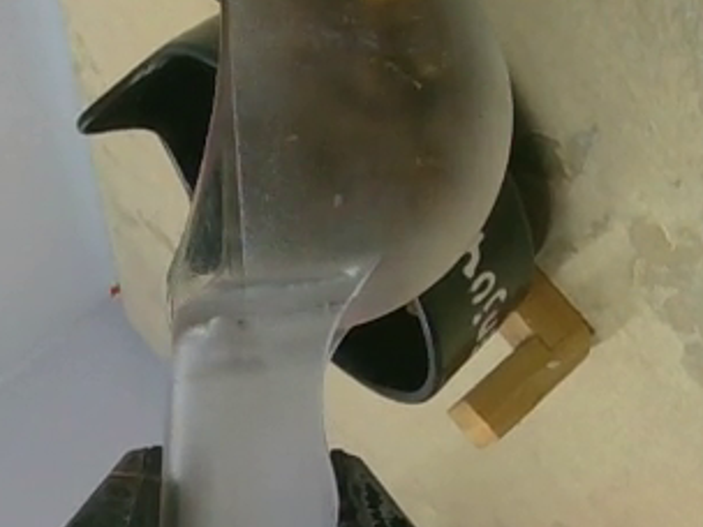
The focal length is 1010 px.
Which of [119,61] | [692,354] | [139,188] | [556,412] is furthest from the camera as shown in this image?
[139,188]

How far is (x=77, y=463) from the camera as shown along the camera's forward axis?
1063mm

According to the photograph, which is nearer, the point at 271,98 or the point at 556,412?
the point at 271,98

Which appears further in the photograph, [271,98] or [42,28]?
[42,28]

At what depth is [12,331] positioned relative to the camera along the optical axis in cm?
97.7

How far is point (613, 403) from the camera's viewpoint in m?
0.325

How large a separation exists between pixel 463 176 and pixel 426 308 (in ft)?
0.379

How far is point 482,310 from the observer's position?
26.7 cm

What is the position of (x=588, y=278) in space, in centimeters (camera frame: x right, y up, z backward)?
(6.6, -0.5, -29.1)

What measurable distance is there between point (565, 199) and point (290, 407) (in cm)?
17.1

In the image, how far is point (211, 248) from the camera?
0.412 ft

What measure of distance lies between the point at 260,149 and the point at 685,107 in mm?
126

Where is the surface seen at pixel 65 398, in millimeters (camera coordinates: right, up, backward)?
(-318, -150, -1085)

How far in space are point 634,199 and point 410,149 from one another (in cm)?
13.6

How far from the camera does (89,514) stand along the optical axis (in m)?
0.106

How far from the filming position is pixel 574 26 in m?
0.232

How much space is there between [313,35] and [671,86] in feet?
0.382

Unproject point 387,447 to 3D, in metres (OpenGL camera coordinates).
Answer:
(0.019, -0.104, -0.566)

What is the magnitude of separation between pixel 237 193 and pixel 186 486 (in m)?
0.036

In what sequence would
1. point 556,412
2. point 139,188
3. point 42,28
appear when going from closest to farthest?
point 556,412 → point 42,28 → point 139,188

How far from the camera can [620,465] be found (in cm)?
34.8

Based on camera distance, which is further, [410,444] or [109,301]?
[109,301]

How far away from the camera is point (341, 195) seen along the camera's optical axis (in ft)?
0.418
